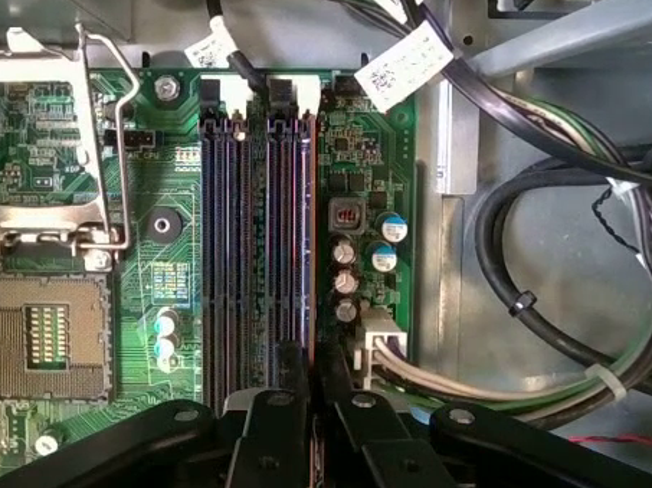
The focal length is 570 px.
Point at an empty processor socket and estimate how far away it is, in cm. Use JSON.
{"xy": [46, 334], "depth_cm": 18.5}
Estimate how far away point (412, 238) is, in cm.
18.4
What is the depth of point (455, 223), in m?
0.194
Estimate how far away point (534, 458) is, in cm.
8.9
